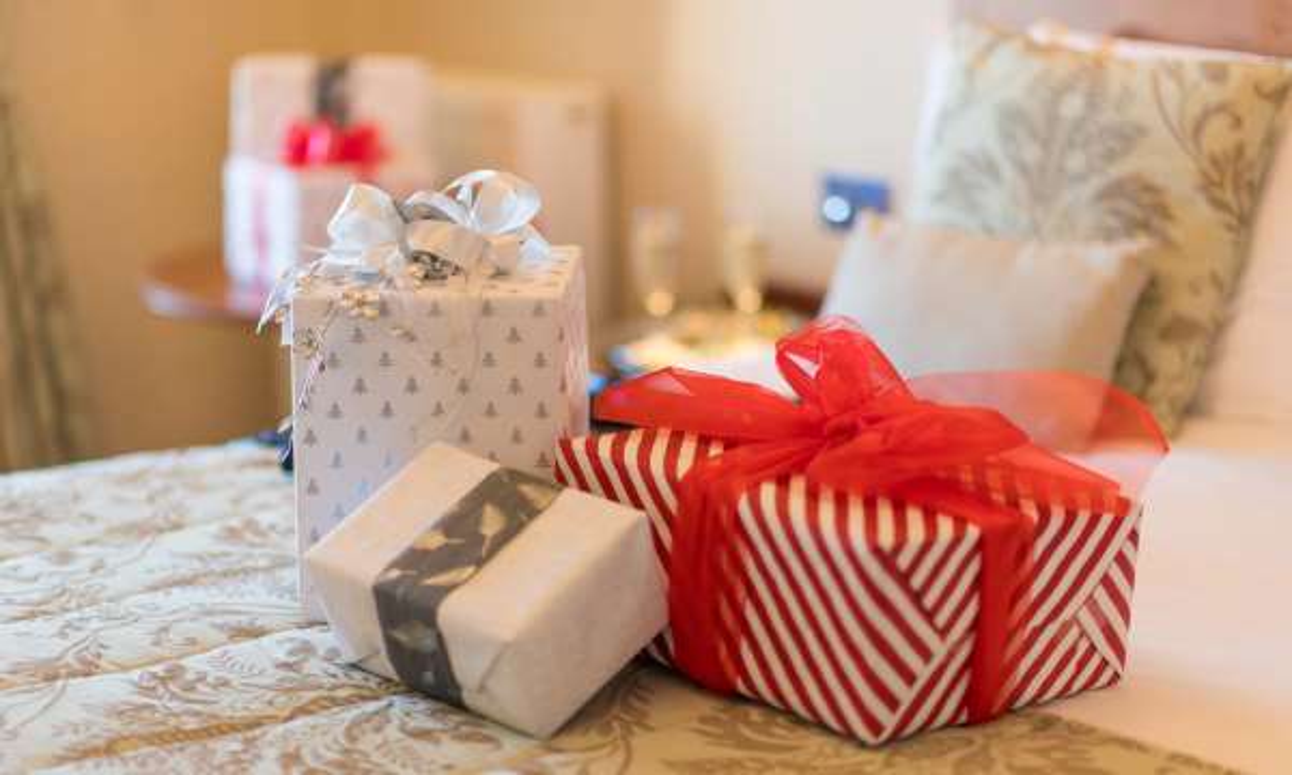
the white gift box with tree pattern at pixel 433,382 depth (m) = 1.43
the red and white striped gift box at pixel 883,593 longest visible dimension (m) = 0.33
real length of the small white box at pixel 492,586 (m) = 0.20
